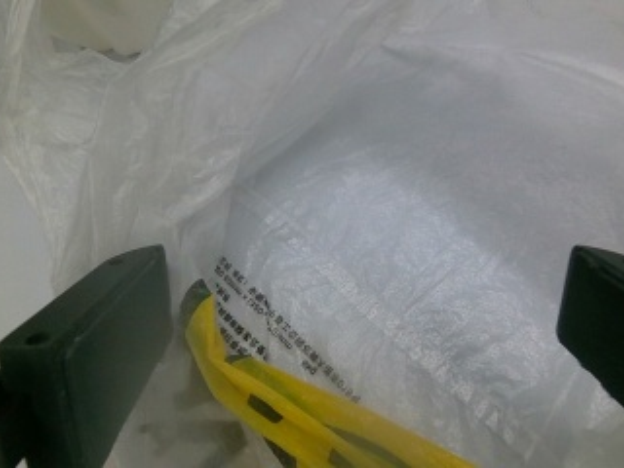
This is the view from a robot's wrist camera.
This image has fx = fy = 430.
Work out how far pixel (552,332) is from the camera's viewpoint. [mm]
142
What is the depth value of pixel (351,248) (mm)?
172
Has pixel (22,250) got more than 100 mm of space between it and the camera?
Yes.
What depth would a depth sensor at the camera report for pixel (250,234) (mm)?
185
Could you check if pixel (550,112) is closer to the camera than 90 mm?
No.
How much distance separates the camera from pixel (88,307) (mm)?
67
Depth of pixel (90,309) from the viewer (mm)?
67
